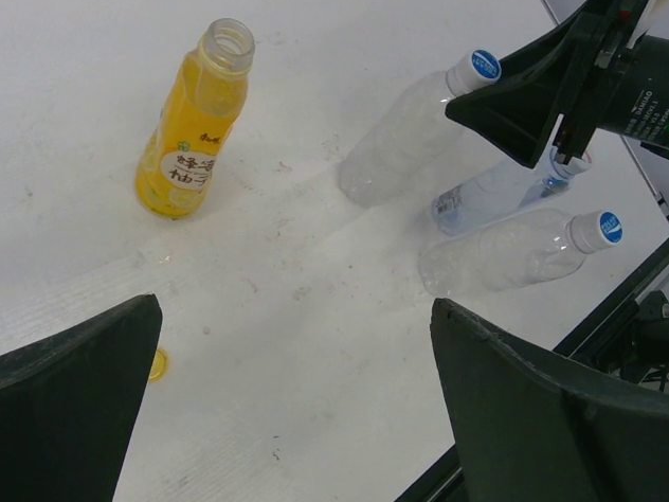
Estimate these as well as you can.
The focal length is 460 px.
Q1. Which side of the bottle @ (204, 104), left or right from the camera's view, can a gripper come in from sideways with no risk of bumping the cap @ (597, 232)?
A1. Left.

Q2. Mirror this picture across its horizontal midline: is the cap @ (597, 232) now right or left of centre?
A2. Right.

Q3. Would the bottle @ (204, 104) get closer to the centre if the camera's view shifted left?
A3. Yes.

